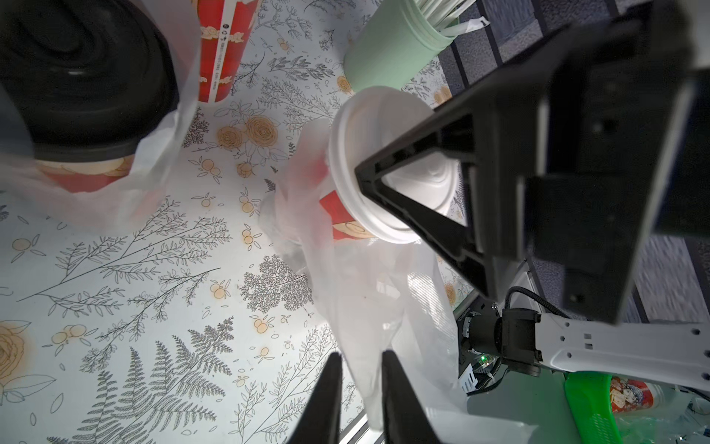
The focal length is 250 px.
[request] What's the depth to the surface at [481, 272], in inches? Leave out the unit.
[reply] 3.8
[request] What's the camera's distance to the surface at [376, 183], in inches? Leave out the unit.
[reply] 4.7
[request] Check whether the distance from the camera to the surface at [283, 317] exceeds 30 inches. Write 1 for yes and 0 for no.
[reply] 0
